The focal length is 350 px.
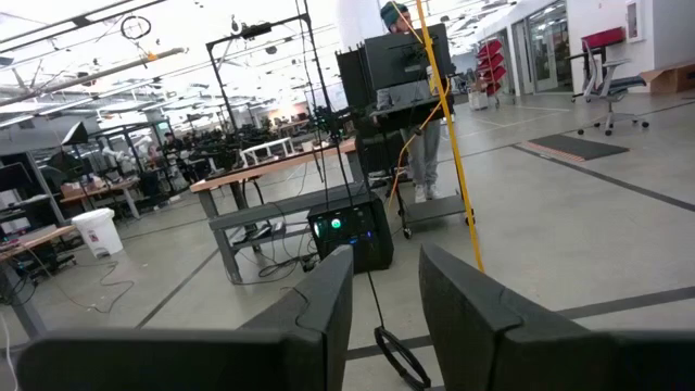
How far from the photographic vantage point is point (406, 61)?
7.995ft

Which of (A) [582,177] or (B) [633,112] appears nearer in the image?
(A) [582,177]

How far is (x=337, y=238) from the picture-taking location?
7.463 feet

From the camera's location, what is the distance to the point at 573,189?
271.3 centimetres

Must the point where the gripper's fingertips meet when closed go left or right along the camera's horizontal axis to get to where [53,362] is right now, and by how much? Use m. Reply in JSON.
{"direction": "left", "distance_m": 0.041}

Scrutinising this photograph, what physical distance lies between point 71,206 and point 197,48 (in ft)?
10.423

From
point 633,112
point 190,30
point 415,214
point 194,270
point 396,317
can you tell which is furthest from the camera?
point 190,30

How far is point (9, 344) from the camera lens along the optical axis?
2521 millimetres

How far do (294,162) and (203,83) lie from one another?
4041 mm

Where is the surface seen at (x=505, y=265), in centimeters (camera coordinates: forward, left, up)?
(198.3, -88.5, -38.5)

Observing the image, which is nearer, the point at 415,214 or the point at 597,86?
the point at 415,214

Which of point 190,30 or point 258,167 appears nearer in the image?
point 258,167

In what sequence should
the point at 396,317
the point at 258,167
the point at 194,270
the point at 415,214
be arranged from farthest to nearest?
the point at 194,270
the point at 415,214
the point at 258,167
the point at 396,317

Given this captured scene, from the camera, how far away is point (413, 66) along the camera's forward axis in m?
2.420

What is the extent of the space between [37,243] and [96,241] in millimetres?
2201

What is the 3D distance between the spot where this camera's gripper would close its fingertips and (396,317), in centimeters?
176.2

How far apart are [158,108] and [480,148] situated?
4894 mm

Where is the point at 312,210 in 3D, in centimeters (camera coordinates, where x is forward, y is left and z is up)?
(229.2, 24.1, -8.2)

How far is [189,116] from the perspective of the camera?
546.6cm

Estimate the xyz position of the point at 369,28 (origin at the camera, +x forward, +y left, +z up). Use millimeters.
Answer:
(4180, -244, 2015)

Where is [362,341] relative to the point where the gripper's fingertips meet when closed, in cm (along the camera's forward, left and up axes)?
(154.7, -5.0, -66.2)

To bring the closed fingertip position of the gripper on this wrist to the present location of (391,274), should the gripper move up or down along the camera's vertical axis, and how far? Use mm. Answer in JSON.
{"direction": "down", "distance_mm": 456}

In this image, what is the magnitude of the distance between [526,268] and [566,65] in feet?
19.585

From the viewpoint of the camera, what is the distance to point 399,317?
175.4 cm

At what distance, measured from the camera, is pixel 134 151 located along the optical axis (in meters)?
5.497

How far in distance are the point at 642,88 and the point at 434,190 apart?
14.930 ft

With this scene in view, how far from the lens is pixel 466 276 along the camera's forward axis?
0.080m
